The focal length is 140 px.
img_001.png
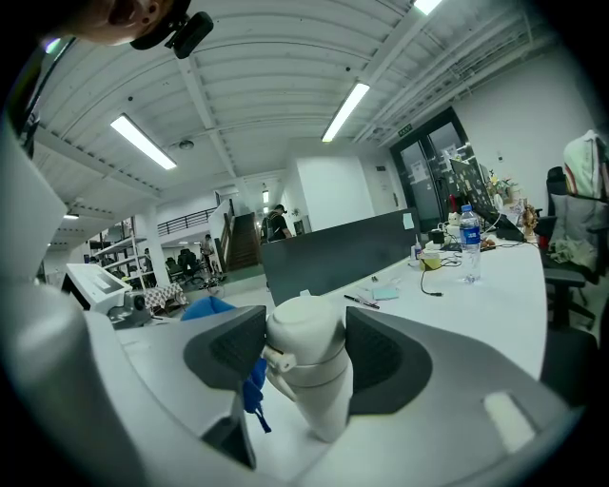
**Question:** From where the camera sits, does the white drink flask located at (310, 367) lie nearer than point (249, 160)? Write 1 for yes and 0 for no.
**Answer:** 1

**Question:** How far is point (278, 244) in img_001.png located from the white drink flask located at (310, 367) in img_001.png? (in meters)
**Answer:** 0.42

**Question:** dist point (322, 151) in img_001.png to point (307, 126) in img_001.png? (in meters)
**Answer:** 0.58

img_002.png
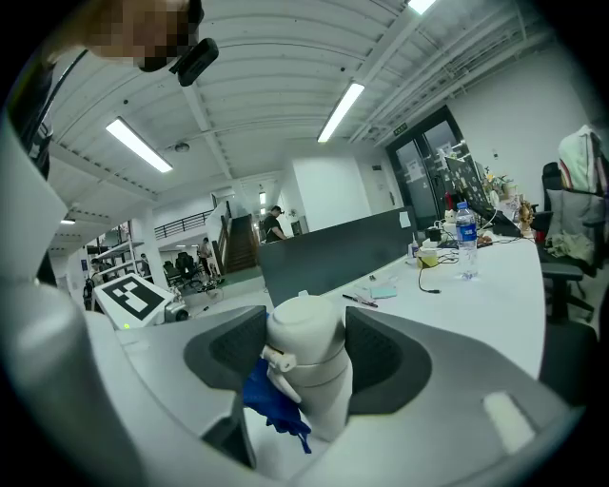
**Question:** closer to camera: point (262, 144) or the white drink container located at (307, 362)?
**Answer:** white drink container located at (307, 362)

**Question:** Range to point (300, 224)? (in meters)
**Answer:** 2.67

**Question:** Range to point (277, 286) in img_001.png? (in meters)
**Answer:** 0.48

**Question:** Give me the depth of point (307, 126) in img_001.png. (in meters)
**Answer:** 2.23

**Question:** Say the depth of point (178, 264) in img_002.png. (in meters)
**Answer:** 4.24

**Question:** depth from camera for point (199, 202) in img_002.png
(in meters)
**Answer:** 6.57

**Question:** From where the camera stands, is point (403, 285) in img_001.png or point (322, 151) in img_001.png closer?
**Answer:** point (403, 285) in img_001.png

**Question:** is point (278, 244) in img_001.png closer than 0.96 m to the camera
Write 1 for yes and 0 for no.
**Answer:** 1

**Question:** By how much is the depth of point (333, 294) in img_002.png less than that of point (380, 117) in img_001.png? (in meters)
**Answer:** 1.48

